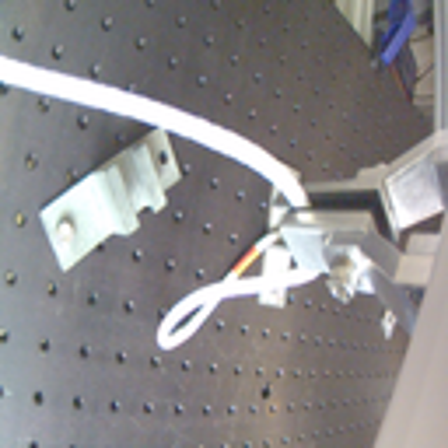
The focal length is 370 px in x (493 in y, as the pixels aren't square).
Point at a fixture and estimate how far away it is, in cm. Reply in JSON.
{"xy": [117, 201], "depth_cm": 18.7}
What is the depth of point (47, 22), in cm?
18.4
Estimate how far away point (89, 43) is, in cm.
20.0
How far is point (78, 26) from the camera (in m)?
0.195
